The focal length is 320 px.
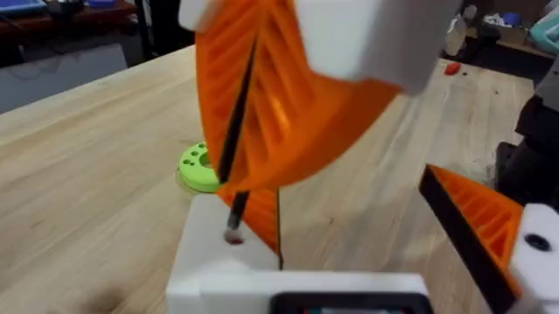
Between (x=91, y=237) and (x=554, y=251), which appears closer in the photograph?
(x=554, y=251)

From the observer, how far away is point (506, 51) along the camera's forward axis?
1.31 metres

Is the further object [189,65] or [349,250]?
[189,65]

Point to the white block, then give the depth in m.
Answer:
[218,253], 0.116 m

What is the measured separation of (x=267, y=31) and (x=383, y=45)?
0.04 metres

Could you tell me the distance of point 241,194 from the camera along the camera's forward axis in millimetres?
140

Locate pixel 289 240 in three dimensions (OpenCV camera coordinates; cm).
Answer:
(1.4, 8.9, 35.1)

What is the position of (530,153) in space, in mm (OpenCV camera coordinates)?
(311, -8, 389)

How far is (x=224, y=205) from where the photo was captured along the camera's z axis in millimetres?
139

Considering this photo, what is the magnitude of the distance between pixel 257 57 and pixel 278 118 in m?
0.02

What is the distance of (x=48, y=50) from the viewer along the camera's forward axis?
1297mm

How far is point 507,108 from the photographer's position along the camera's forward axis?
65.4cm

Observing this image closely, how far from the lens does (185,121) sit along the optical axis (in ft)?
1.73

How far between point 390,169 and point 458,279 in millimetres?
176

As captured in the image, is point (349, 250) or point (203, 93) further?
point (349, 250)

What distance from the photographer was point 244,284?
4.00 inches

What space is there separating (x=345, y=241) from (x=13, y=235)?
0.35 m

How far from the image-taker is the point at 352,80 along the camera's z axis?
0.08 meters
